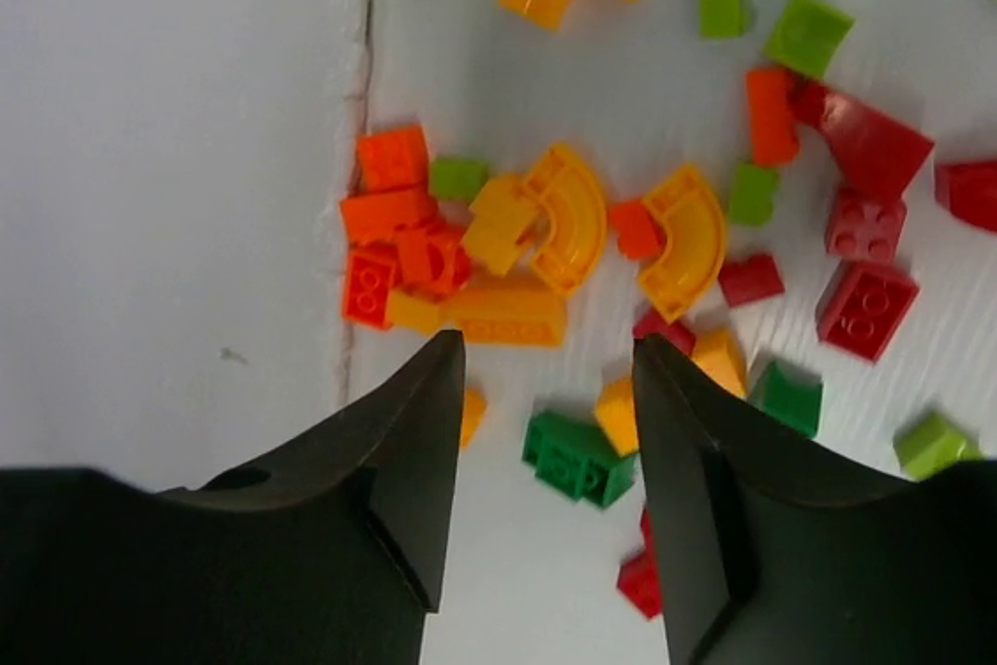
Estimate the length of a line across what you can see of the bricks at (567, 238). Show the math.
Real size ≈ 4.2 cm
Endpoints: (564, 145), (570, 293)
Size in pixels = √((570 - 564)² + (293 - 145)²) = 148 px
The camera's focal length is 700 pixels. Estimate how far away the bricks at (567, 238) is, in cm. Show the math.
Distance from the camera = focal length · real size / size in pixels = 700 · 4.2 / 148 = 19.9 cm
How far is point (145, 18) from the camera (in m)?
0.208
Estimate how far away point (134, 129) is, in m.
0.220
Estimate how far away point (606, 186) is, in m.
0.195
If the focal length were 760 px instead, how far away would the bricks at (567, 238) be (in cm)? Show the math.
Distance from the camera = focal length · real size / size in pixels = 760 · 4.2 / 148 = 21.6 cm
